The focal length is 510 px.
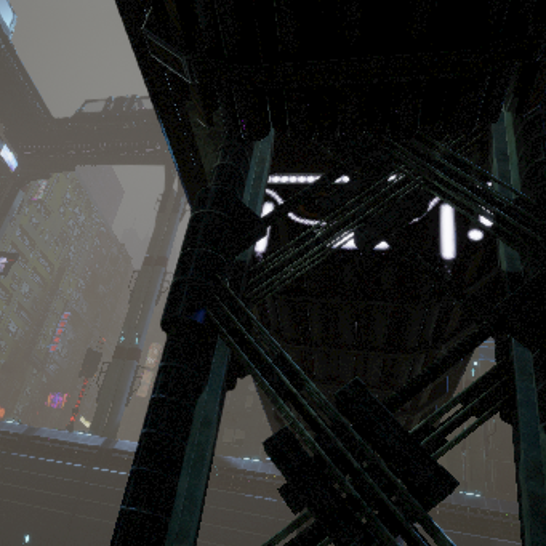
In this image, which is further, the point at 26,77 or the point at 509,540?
the point at 26,77

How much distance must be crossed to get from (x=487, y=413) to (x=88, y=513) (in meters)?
30.4

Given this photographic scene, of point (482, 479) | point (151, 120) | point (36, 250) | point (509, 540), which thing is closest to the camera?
point (509, 540)

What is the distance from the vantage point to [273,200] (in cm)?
659

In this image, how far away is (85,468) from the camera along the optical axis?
98.6 ft

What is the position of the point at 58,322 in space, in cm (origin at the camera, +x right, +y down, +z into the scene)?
(-3354, 769, 7575)

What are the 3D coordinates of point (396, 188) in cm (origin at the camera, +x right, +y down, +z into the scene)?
(126, -89, 571)

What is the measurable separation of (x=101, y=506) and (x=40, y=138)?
117ft

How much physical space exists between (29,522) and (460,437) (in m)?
32.4

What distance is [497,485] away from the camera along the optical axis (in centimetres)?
3678

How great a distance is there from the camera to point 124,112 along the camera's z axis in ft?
154

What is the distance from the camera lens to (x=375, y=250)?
5943 millimetres

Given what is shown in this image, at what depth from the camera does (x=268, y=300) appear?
6977 millimetres

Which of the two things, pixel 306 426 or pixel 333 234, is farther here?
pixel 306 426

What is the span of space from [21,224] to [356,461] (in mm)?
75425

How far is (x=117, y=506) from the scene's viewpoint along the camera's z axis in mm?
28581

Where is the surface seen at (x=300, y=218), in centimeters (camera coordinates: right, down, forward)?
(29, -65, 634)

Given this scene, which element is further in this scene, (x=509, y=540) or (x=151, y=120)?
(x=151, y=120)

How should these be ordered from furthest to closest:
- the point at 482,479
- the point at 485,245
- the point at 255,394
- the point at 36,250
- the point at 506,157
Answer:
the point at 36,250 → the point at 255,394 → the point at 482,479 → the point at 485,245 → the point at 506,157

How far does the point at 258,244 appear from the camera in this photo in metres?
6.19

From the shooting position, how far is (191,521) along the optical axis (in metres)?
3.70

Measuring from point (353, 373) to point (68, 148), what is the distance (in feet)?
154

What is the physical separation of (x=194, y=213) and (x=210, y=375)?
1350 millimetres
